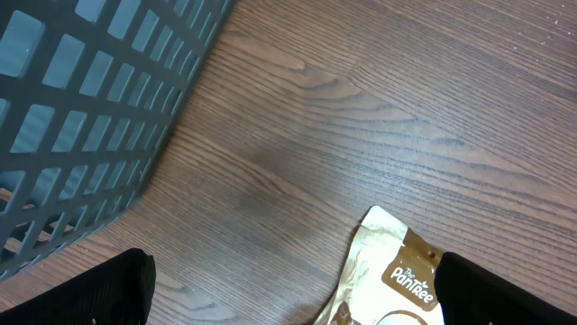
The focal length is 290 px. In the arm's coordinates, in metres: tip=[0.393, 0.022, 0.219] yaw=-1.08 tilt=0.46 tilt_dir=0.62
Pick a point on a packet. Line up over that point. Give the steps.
Packet: pixel (383, 296)
Going straight down, the gripper lands at: (302, 194)
Error right in the picture ≈ 0.083 m
Error up in the picture ≈ -0.100 m
Picture right, in the arm's axes = (cos(yaw), sin(yaw)) = (cos(-1.08), sin(-1.08)) = (0.471, -0.882)
Picture up, in the arm's axes = (-sin(yaw), cos(yaw)) = (0.882, 0.471)
Move = error right · picture right + error up · picture up = 0.083 · (0.471, -0.882) + (-0.100) · (0.882, 0.471) = (-0.049, -0.120) m
Target = tip + move = (0.393, 0.022) + (-0.049, -0.120) = (0.344, -0.098) m
Distance to move = √((-0.049)² + (-0.120)²) = 0.130 m
Lined up to begin with (within 0.02 m)? 0.130 ≥ 0.02, so no
